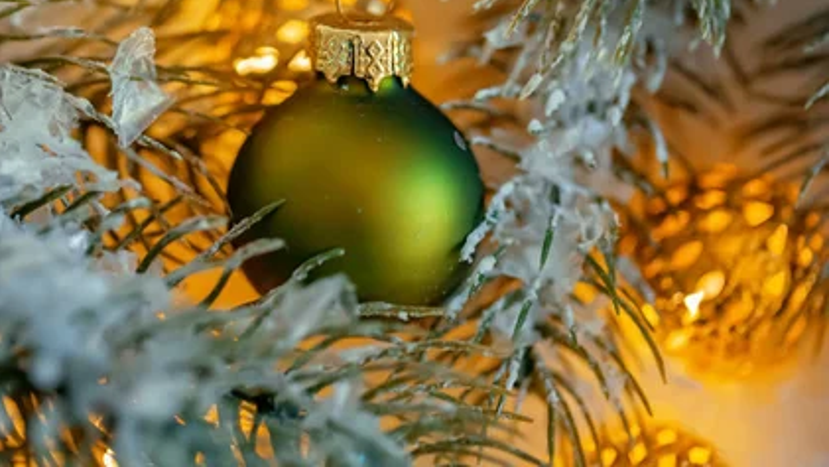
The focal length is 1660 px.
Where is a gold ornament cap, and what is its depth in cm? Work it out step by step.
Pixel: (363, 40)
Edges: (312, 22), (414, 60)
Apparent size = √((414 − 312)² + (60 − 22)²) = 109 px
Actual size ≈ 1.6 cm
Distance = focal length × actual size / apparent size = 1660 × 1.6 / 109 = 24.4 cm
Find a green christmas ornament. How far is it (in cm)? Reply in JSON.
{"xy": [363, 172], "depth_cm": 24.0}
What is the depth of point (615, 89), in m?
0.253
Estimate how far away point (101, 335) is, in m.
0.172
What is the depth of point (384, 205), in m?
0.239
